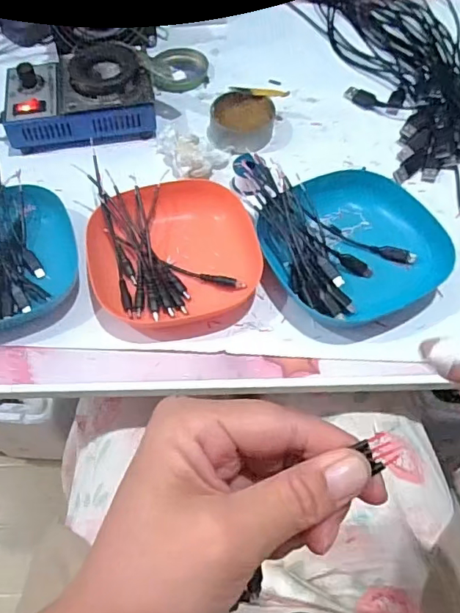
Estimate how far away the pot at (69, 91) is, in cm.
52.8
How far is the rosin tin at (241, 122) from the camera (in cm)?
51.9
